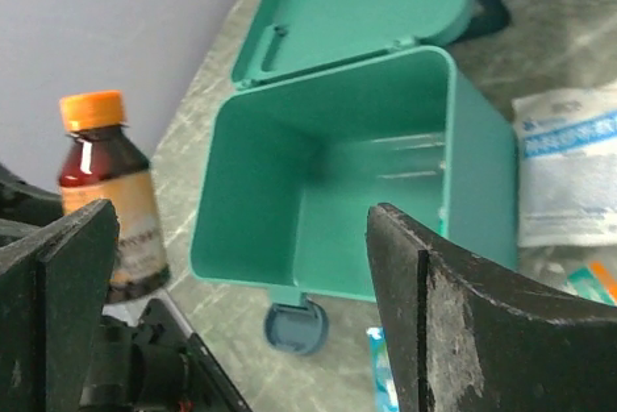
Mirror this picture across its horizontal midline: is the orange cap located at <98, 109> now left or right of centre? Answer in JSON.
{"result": "left"}
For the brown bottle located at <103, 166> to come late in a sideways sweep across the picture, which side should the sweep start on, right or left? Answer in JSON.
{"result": "right"}
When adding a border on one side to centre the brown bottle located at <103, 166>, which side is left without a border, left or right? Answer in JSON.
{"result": "right"}
